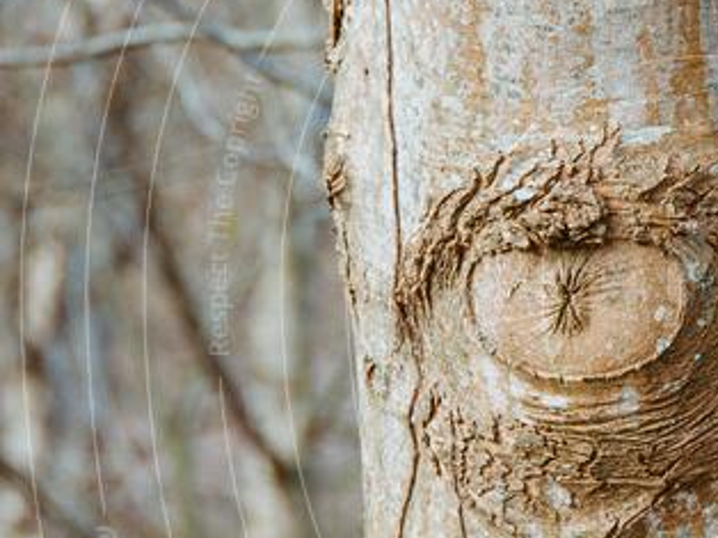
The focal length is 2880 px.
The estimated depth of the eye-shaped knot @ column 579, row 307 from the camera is 108.3 cm.
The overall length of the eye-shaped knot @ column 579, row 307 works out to 8.0 cm.
